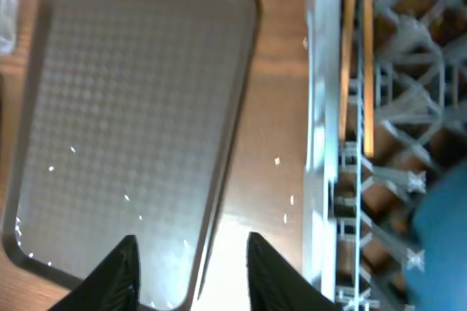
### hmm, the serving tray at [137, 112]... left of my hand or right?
left

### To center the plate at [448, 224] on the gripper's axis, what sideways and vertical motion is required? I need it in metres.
right by 0.163 and down by 0.044

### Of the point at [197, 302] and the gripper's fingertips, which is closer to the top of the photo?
the gripper's fingertips

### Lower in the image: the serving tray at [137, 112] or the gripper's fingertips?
the gripper's fingertips

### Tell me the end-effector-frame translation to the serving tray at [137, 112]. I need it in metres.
left by 0.074, down by 0.028 and forward by 0.270

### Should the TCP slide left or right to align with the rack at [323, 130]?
right

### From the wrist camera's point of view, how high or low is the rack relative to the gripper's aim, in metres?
up by 0.002

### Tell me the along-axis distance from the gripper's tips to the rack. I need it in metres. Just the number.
0.124

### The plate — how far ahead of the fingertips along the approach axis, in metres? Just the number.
0.074

